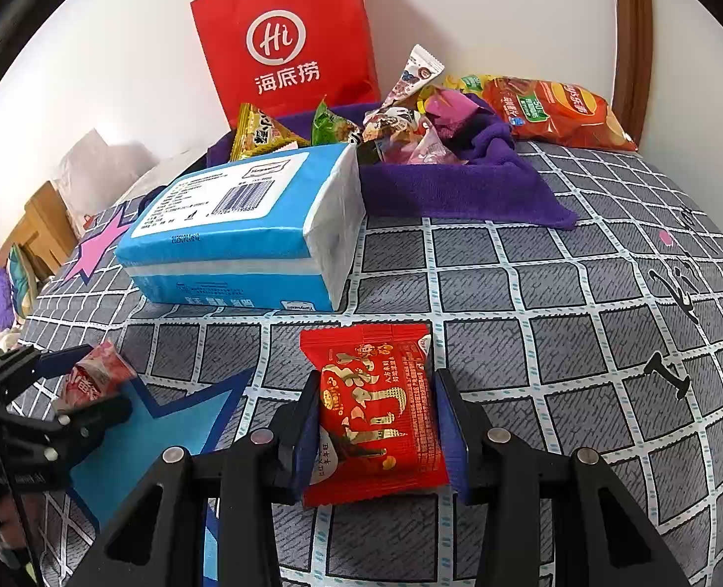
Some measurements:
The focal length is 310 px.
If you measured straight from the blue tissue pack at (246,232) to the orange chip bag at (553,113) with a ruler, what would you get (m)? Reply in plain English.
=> I'd say 0.335 m.
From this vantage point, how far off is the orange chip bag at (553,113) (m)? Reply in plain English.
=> Looks like 0.245 m.
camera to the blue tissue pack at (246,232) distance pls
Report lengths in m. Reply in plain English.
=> Roughly 0.122 m.
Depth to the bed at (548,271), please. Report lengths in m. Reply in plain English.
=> It's about 0.145 m away.
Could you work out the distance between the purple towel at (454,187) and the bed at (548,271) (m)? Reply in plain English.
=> It's about 0.077 m.
